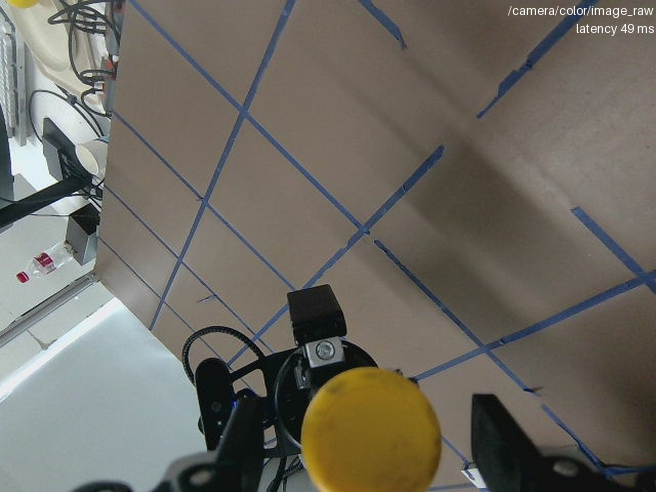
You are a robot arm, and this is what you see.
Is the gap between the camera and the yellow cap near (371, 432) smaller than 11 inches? Yes
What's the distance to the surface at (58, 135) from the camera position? 47.3 inches
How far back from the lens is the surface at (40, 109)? 47.1 inches
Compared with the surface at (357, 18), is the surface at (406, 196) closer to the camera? No
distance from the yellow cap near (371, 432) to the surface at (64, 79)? 42.3 inches
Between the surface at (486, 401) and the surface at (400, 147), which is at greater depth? The surface at (400, 147)
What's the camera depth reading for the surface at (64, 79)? 39.1 inches
